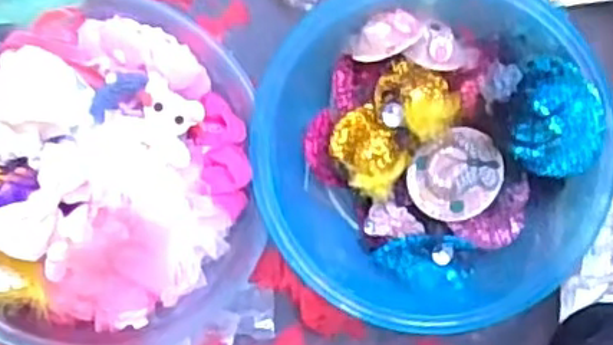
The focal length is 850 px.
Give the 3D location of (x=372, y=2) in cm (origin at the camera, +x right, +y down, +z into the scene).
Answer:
(4.5, -11.4, 57.4)

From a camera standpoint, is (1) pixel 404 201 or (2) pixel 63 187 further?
(1) pixel 404 201

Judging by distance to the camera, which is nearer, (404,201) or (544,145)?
(544,145)

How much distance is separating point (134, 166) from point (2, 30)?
143 millimetres

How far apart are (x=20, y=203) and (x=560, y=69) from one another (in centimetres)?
33.4

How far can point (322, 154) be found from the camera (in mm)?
579

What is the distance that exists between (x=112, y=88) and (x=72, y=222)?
0.285 ft

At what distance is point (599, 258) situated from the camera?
538mm

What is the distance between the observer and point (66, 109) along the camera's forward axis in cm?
53.4

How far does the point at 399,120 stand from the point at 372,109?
0.019 meters

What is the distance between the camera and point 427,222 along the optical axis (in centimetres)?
55.6

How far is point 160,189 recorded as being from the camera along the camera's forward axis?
0.523m

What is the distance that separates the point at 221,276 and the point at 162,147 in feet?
0.335

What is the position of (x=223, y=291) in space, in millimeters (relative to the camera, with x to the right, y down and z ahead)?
(-56, 79, 575)

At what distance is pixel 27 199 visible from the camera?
1.691 ft

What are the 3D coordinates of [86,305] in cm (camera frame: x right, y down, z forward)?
(-13.4, 8.1, 52.6)

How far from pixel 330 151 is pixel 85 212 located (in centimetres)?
16.0

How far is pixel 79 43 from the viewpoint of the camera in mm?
548

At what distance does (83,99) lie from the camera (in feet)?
1.773

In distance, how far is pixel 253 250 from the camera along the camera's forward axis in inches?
22.38
